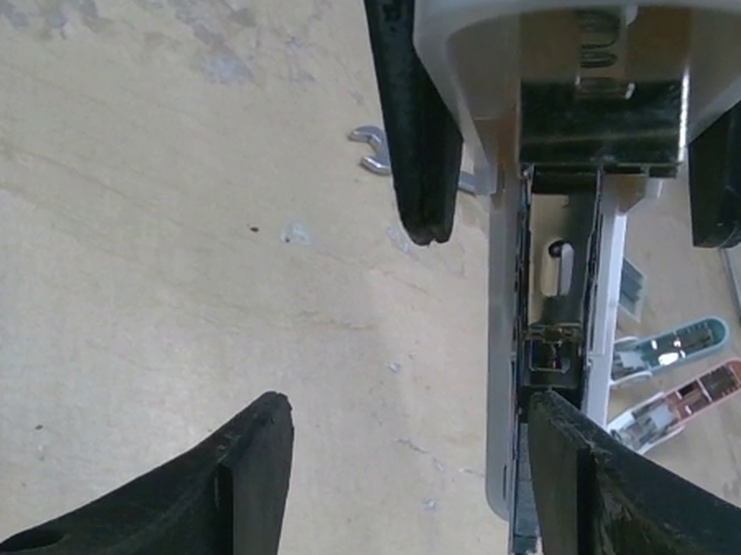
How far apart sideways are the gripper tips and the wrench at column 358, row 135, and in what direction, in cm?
3.4 left
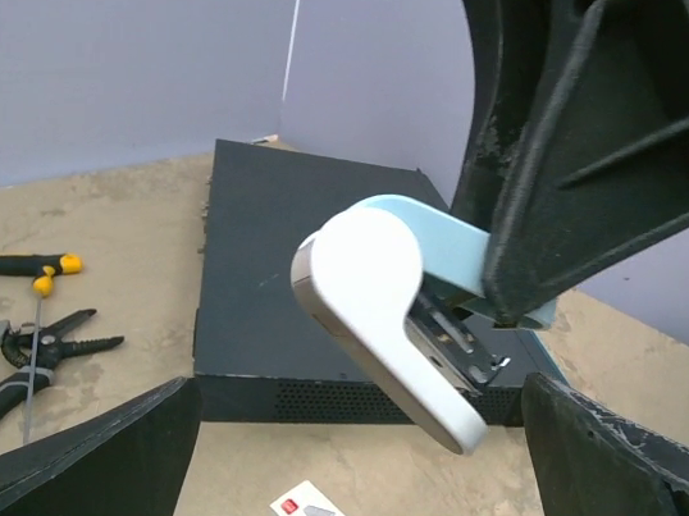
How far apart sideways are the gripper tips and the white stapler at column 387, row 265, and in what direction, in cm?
0.7 right
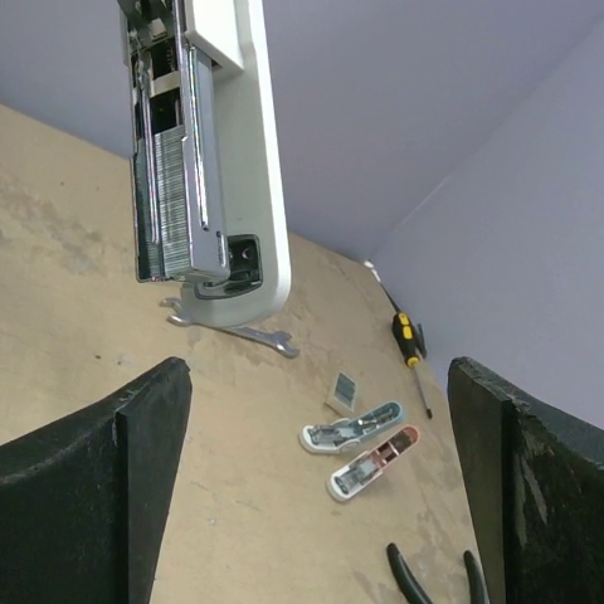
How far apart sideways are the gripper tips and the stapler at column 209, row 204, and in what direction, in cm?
2.4 left
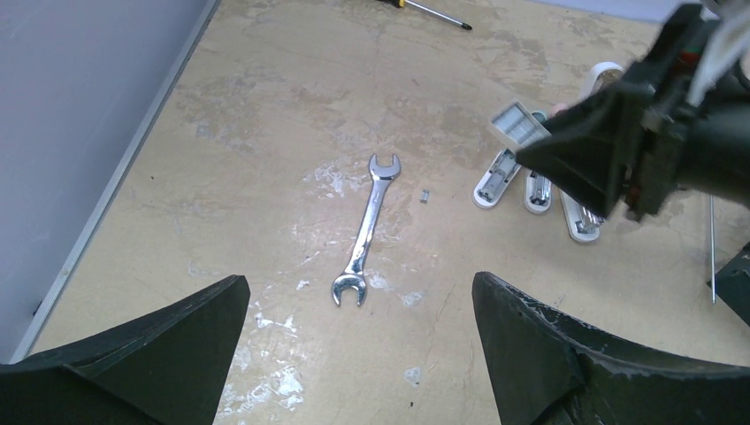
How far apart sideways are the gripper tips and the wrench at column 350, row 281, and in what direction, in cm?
2.1 left
